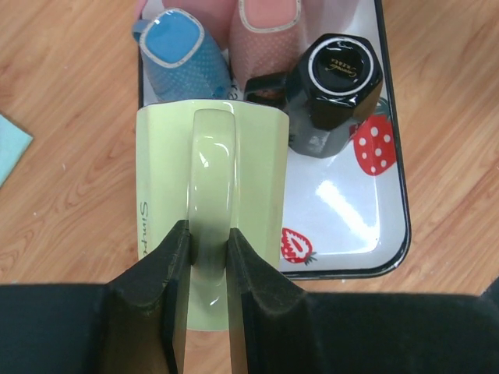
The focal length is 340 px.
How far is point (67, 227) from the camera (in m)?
0.384
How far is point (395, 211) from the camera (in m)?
0.325
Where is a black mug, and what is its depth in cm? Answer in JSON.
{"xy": [326, 93], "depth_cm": 24.6}
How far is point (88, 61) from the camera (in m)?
0.410
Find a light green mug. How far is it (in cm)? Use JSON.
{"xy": [211, 142], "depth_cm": 13.6}
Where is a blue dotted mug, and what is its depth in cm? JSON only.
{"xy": [185, 68], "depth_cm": 28.2}
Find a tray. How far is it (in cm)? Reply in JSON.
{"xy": [347, 216], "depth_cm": 33.9}
